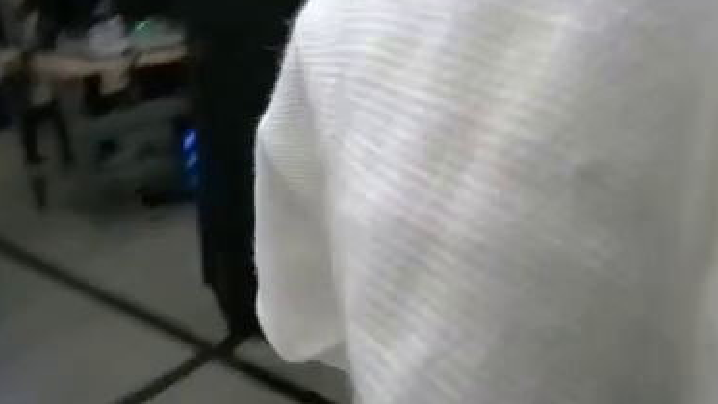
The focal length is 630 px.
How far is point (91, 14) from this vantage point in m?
3.350

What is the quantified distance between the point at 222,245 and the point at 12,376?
0.828m

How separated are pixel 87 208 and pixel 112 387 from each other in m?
1.697

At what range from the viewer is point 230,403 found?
6.353 feet

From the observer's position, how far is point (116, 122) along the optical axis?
127.18 inches

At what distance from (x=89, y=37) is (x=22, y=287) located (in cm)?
130.7

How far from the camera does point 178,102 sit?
3.398 metres

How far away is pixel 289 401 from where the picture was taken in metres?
1.933

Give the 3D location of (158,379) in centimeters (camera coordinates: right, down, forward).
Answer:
(-65.3, 58.5, 205.5)

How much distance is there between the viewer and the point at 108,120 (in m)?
3.206

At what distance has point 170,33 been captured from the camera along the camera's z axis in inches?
131.85

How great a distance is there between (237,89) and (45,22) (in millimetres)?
1920

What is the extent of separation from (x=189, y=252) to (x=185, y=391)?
3.442 feet

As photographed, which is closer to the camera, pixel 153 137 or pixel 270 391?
pixel 270 391

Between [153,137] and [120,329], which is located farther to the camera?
[153,137]

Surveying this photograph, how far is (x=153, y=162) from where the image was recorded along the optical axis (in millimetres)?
3457

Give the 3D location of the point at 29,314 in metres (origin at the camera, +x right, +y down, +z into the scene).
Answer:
(-1.276, 0.441, 2.482)

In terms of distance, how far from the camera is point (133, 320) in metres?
2.411

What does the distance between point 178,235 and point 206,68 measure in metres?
1.488

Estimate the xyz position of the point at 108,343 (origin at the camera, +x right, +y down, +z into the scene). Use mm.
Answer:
(-897, 511, 2275)
